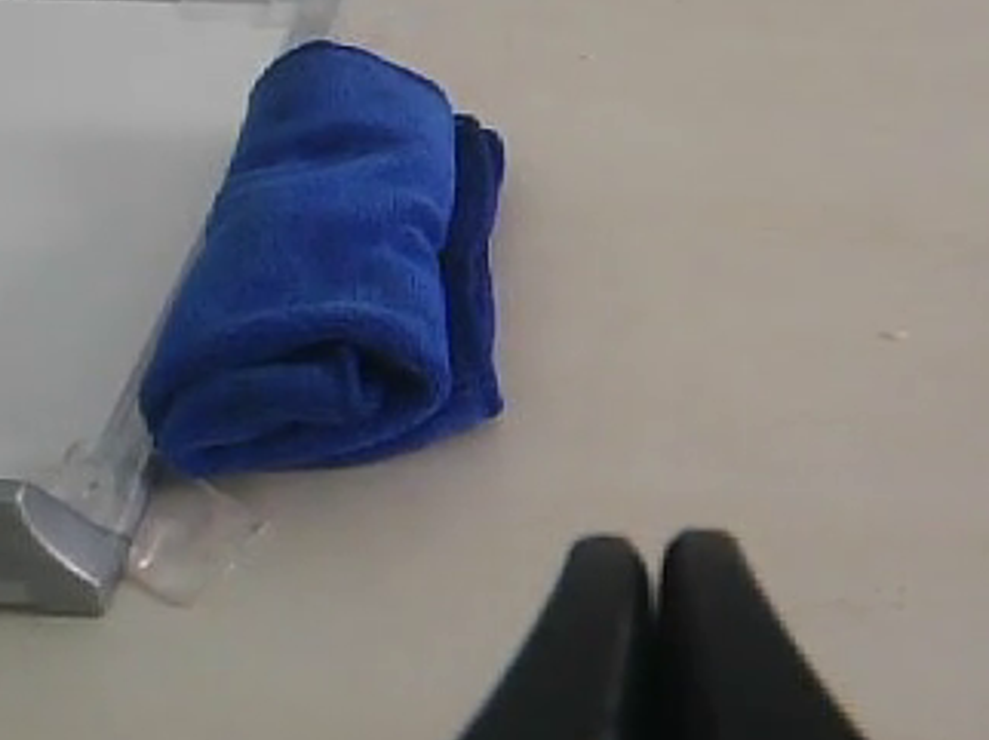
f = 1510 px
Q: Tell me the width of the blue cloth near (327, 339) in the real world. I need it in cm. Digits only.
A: 7.8
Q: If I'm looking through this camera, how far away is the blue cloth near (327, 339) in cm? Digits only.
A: 37.2
